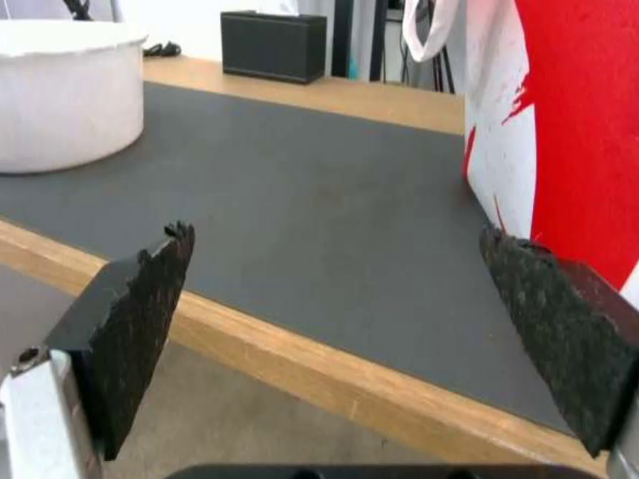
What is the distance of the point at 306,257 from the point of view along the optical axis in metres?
0.28

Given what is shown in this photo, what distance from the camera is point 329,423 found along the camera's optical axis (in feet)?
3.68

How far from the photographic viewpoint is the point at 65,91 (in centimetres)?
32.3

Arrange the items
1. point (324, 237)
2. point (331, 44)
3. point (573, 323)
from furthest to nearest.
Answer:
1. point (331, 44)
2. point (324, 237)
3. point (573, 323)

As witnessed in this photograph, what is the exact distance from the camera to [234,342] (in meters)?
0.23

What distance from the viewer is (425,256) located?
0.29 metres

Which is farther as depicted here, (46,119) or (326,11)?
(326,11)

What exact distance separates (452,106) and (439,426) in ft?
1.83

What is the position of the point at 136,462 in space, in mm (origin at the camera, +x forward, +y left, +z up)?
(1000, 530, -486)

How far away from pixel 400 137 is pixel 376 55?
1.04 m

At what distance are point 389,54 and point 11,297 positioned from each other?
1712 millimetres

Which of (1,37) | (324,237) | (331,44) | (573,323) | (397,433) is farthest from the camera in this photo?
(331,44)

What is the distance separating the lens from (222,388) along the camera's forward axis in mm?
1192

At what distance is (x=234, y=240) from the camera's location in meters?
0.29

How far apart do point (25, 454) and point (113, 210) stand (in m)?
0.30

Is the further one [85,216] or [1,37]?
[1,37]

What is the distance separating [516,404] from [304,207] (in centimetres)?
20.8

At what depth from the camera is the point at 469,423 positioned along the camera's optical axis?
188 mm

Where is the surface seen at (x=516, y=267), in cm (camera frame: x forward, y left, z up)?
(11.2, -6.2, -0.7)

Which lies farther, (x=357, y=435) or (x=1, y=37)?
(x=357, y=435)

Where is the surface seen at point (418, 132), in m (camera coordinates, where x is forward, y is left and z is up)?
(0.520, -0.146, 0.118)

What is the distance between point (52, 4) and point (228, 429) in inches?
42.14

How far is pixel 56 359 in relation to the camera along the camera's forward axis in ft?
0.22
